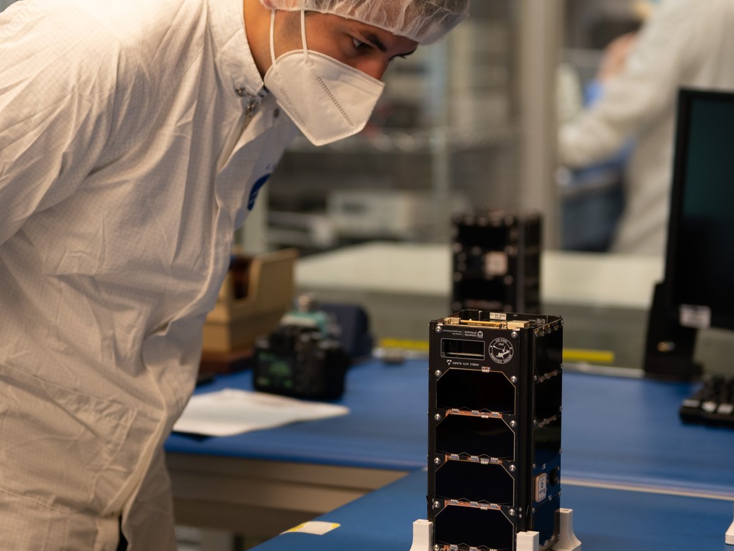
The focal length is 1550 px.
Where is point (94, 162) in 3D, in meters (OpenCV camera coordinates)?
(-0.33, -0.14, 1.85)

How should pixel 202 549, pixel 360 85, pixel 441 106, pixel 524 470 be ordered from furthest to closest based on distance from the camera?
pixel 441 106
pixel 202 549
pixel 360 85
pixel 524 470

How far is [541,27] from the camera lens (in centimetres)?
619

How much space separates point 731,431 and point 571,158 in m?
3.17

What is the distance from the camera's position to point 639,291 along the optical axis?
345 cm

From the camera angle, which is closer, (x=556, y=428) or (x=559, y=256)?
(x=556, y=428)

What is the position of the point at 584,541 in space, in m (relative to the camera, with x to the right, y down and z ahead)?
(0.25, 0.30, 1.78)

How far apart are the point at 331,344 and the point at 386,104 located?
11.4ft

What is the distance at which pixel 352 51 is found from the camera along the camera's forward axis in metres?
1.92

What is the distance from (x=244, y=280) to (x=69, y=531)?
3.09 feet

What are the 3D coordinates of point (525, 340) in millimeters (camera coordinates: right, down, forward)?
(164, 67, 1621)

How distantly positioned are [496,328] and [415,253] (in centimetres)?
239

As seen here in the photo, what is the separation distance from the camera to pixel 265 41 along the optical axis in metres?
1.92

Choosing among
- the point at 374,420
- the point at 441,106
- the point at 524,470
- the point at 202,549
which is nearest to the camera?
the point at 524,470

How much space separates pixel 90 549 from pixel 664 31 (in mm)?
3325

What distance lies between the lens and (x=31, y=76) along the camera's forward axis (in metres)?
1.77

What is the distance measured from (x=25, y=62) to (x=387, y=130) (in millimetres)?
4305

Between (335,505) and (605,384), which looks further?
(605,384)

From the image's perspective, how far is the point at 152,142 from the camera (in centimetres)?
190

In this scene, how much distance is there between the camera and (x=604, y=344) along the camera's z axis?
9.98ft

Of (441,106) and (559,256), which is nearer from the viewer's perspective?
(559,256)

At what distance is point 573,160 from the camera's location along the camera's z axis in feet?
18.0

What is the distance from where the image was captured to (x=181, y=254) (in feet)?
6.36
